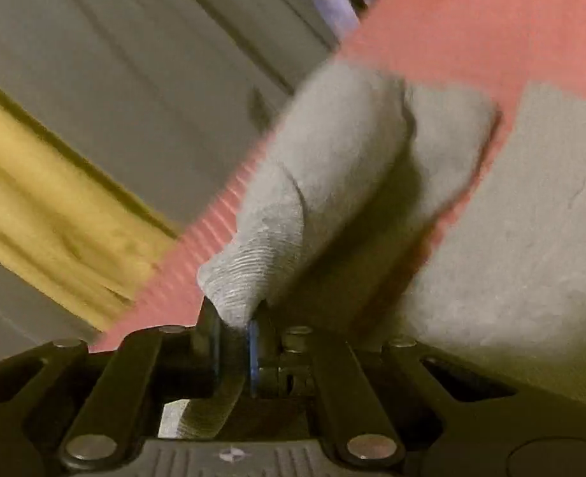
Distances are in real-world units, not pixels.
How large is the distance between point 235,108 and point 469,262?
929 mm

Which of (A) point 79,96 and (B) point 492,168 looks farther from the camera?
(A) point 79,96

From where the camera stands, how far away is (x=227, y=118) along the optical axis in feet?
3.496

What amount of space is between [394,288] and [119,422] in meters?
0.196

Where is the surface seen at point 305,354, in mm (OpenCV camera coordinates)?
(3, 23, 93)

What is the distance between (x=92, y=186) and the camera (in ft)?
3.276

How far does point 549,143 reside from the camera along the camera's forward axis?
0.218m

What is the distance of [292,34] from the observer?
41.31 inches

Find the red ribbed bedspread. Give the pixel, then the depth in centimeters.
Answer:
(513, 18), 28.1 centimeters

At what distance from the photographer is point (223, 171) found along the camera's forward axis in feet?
3.620

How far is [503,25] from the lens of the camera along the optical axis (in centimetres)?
28.6

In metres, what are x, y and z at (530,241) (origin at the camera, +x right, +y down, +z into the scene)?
(0.112, 0.003, 0.202)

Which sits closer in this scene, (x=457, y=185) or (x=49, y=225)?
(x=457, y=185)

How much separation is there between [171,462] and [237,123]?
107.4cm

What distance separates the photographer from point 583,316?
16.7 centimetres

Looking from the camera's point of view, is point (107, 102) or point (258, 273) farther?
point (107, 102)

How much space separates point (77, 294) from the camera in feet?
3.479

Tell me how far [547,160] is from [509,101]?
5.5 centimetres
